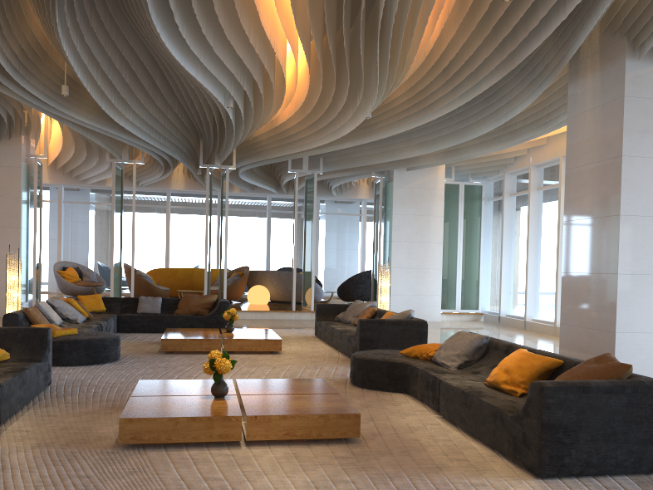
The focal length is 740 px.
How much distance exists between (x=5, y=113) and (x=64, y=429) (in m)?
9.29

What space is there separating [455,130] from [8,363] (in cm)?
869

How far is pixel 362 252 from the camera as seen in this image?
2461 cm

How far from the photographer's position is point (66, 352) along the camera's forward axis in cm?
858

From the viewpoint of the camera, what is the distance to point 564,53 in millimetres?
7857

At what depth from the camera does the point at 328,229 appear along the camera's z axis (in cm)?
2465

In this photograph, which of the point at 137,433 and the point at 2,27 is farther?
the point at 2,27

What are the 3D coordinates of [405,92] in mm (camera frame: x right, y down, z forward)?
(1226, -2338, 11426)

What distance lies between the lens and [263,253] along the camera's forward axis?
24288mm

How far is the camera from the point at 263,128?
49.9ft

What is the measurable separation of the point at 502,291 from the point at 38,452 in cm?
1333

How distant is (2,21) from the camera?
26.6ft

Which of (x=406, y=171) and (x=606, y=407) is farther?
(x=406, y=171)

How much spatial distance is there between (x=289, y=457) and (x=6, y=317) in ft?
18.5

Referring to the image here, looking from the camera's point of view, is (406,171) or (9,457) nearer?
(9,457)

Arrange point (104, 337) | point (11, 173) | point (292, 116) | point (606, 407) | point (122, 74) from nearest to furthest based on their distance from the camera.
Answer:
point (606, 407) → point (104, 337) → point (122, 74) → point (292, 116) → point (11, 173)

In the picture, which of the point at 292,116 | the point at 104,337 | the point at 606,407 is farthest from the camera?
the point at 292,116

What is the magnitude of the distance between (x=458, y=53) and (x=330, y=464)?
247 inches

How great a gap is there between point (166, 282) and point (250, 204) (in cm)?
475

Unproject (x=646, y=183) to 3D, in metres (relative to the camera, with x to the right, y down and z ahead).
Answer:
(3.41, -0.66, 7.70)

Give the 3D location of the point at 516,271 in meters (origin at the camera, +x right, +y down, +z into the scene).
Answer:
(4.30, 0.59, 16.47)

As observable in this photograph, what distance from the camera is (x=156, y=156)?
16622 millimetres

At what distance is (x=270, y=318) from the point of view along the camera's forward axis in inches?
665
